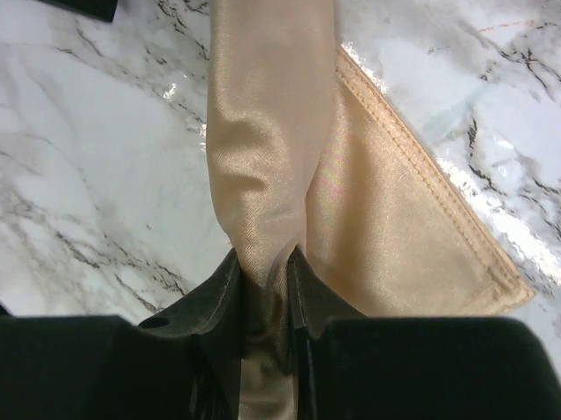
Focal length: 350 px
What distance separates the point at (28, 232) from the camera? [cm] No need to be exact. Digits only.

19

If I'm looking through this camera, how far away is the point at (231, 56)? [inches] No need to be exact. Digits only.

4

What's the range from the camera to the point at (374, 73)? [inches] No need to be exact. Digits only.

5

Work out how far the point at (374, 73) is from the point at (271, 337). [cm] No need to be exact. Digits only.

10

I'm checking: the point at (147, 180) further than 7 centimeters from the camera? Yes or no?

Yes.

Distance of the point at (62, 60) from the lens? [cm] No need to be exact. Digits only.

17

